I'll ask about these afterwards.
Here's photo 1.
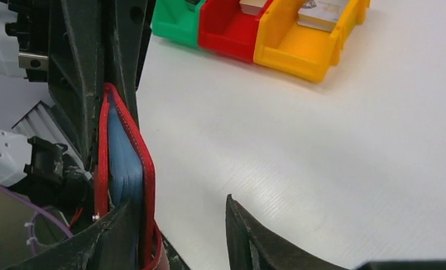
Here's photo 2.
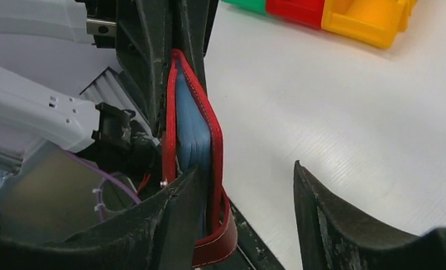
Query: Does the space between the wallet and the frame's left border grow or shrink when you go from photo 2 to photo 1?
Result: shrink
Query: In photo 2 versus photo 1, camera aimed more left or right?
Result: left
